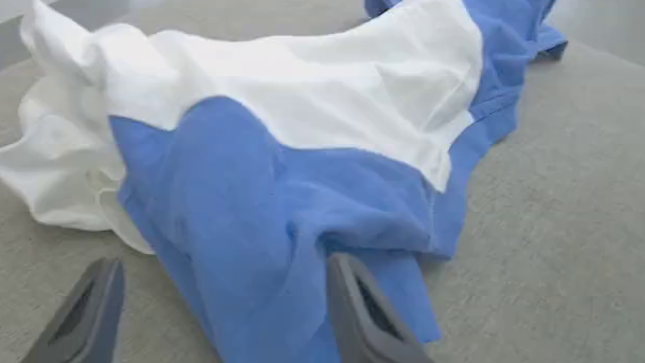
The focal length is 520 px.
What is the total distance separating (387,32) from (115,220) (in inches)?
7.05

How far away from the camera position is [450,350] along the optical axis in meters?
0.23

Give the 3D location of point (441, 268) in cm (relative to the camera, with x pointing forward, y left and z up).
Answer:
(25.8, -5.4, -4.1)

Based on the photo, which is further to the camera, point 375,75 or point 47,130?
point 375,75

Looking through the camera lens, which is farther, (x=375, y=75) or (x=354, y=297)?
(x=375, y=75)

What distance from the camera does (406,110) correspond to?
0.28m

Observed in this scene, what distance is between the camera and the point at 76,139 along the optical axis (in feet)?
0.67

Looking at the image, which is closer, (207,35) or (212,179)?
(212,179)

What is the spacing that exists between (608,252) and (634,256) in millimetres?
13

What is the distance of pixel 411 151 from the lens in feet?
0.84

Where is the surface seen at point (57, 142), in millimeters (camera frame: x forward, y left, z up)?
(201, 109, 18)

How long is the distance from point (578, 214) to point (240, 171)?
212 mm

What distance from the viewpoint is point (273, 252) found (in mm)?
169

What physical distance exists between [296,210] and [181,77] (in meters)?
0.07

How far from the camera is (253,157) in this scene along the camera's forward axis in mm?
175

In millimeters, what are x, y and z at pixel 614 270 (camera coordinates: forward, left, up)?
(280, -139, -44)

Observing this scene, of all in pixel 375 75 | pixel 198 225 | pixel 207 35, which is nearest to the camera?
pixel 198 225

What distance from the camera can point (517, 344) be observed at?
0.23 metres

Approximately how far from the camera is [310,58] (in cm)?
26.3

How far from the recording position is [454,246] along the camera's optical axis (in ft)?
0.87

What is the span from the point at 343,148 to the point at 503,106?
0.17 meters

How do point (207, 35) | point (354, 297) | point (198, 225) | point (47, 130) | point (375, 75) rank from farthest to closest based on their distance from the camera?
point (207, 35)
point (375, 75)
point (47, 130)
point (198, 225)
point (354, 297)

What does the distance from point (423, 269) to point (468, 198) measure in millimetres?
61
